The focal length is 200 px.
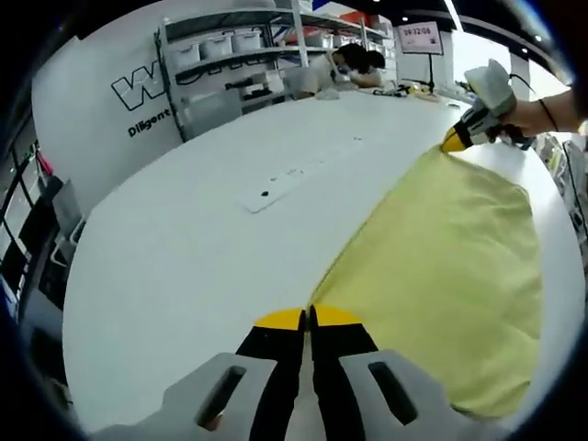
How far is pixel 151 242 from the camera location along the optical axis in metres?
0.218

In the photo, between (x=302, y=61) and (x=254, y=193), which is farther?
(x=302, y=61)

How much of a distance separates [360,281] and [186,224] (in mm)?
224

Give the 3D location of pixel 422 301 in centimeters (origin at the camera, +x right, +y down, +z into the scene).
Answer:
(9.1, 6.0, 11.4)

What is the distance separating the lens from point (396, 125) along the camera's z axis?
16.32 inches

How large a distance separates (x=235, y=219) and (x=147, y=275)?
13.5 cm

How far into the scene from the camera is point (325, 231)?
7.44 inches

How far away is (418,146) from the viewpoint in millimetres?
311

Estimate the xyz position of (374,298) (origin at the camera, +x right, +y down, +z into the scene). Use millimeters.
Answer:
(54, 56, 124)

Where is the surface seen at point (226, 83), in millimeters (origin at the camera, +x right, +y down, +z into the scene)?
(-907, -1715, 1876)

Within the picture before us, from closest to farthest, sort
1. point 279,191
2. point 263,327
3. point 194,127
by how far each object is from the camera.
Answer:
point 263,327, point 279,191, point 194,127

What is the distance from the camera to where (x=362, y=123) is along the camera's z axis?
434mm

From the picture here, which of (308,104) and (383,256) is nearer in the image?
(383,256)

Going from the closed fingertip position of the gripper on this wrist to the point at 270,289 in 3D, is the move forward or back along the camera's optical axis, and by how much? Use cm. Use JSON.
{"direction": "forward", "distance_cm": 2.6}

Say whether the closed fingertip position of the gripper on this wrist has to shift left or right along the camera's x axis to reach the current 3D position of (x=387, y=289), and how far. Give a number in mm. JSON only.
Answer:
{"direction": "right", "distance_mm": 68}

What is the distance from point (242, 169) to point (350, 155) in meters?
0.186

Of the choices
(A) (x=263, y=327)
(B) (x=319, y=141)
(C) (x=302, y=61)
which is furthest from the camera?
(C) (x=302, y=61)

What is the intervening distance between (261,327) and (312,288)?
0.069m

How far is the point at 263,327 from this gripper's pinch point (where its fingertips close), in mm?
43

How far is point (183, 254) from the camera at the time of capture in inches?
7.57

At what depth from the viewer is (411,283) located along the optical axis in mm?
127

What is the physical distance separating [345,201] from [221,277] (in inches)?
6.05

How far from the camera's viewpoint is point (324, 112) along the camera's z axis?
0.568 m

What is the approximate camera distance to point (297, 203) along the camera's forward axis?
228 millimetres

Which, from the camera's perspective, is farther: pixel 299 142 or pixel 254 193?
pixel 299 142

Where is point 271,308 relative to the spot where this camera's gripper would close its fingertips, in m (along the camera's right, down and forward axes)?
(-0.019, 0.017, 0.014)

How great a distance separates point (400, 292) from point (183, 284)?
195 millimetres
